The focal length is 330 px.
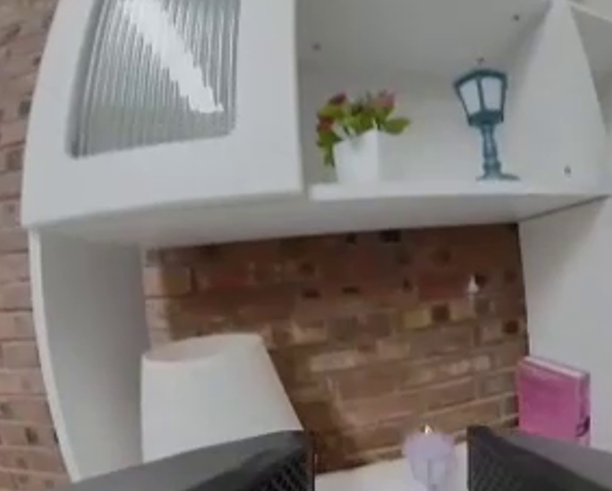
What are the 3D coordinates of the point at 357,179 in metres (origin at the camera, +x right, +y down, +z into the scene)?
(0.058, -0.078, 0.376)

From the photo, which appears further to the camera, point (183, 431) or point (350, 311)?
point (350, 311)

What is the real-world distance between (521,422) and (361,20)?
0.78 meters

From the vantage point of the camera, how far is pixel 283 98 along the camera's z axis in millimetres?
312

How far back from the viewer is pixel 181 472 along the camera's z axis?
79mm

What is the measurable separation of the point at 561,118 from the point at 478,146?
0.20 metres

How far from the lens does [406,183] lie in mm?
324

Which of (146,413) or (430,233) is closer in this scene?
(146,413)

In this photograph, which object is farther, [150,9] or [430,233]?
[430,233]

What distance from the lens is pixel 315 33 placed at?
0.50 metres

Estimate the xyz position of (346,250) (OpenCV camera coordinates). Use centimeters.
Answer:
(7.6, 1.0, 63.1)

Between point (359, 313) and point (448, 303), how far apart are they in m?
0.19

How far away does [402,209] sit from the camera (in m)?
0.40

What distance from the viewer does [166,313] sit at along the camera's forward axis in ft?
2.03

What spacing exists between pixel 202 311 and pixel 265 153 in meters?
0.41

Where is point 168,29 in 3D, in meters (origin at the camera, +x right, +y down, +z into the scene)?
(-0.163, -0.237, 0.334)

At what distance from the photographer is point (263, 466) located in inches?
3.40

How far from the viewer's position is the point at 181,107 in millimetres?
323

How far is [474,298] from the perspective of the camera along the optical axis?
0.62 metres

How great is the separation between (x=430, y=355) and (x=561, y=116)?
0.51 m

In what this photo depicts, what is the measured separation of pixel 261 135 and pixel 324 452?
1.941ft
